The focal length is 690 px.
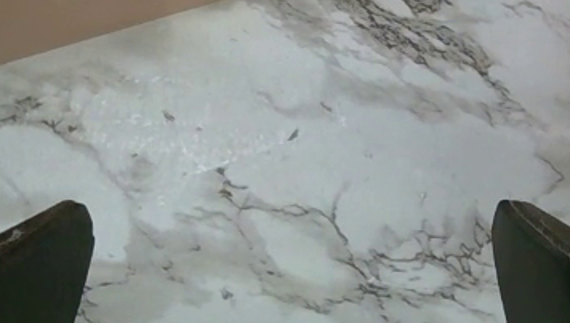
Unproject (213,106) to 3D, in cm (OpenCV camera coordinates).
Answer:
(-3.1, -2.5, 30.9)

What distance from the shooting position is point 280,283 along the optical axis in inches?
11.98

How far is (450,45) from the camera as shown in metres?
0.320

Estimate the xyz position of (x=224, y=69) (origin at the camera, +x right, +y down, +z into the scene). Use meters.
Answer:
(-0.026, -0.041, 0.311)

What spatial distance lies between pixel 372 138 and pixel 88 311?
0.467ft

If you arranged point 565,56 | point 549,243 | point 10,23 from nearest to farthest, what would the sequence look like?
1. point 549,243
2. point 10,23
3. point 565,56

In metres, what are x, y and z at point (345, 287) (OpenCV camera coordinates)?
(0.027, 0.055, 0.306)

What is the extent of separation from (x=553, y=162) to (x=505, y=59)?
53mm

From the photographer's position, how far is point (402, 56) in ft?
1.044

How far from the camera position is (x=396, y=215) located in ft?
1.020

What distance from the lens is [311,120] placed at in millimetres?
312

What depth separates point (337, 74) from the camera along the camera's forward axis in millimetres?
315

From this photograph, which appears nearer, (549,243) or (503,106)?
(549,243)

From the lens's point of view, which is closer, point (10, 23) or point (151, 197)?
point (10, 23)

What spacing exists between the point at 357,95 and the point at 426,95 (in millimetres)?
32

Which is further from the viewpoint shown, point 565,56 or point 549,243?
point 565,56

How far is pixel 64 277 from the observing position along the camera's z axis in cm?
13.6

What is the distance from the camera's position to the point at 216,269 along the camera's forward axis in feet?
0.994

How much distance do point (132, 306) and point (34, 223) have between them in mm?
177

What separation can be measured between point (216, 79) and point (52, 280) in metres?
0.191

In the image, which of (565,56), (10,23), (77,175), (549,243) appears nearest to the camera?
(549,243)

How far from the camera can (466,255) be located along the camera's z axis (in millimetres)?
311

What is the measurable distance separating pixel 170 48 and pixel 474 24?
142 mm
